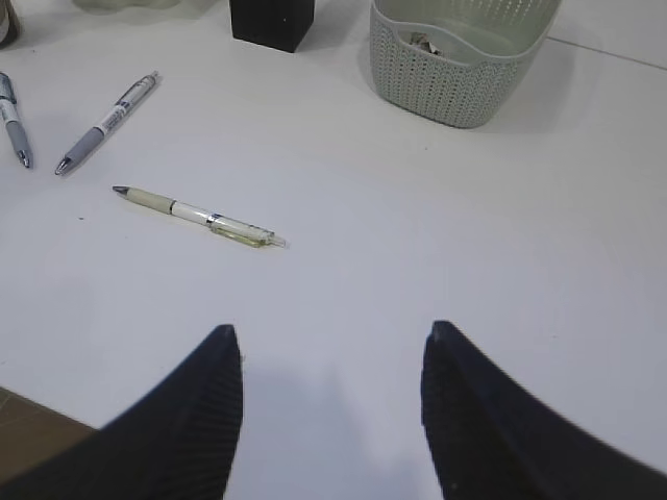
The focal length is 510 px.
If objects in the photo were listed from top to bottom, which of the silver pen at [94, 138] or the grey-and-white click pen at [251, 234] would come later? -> The grey-and-white click pen
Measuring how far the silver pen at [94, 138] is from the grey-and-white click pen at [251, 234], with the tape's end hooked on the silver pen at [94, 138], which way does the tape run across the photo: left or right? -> Right
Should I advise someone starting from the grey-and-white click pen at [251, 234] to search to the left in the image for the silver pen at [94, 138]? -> Yes
